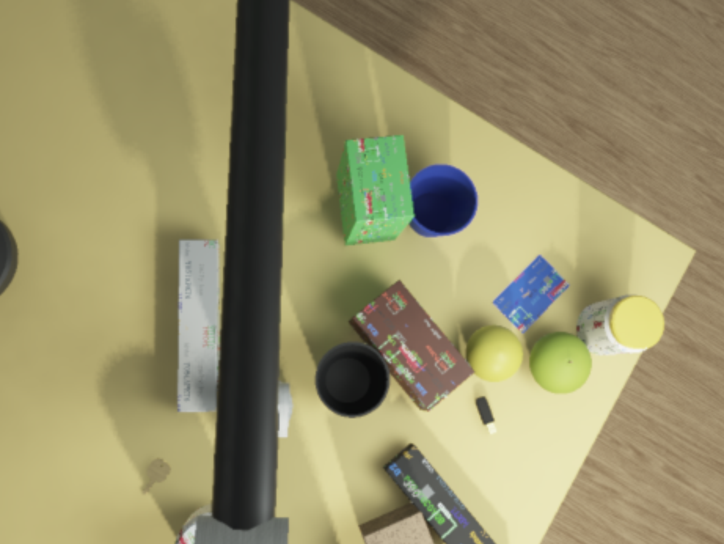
Along the camera's viewing axis, the card near 531,294 is 1163mm out.
The distance from the camera to the box near 198,326 is 1086mm.
Comparing the cup near 442,202 and pixel 632,408, the smaller distance from the camera belongs to the cup near 442,202.
The distance from the camera to pixel 456,527 is 1086mm.
The jar near 621,324 appears at a camera distance of 1037mm.
The distance from the camera to pixel 613,323 is 1038mm.
The camera is separated from pixel 718,472 by 2022mm.
The depth of pixel 60,217 is 1127mm.
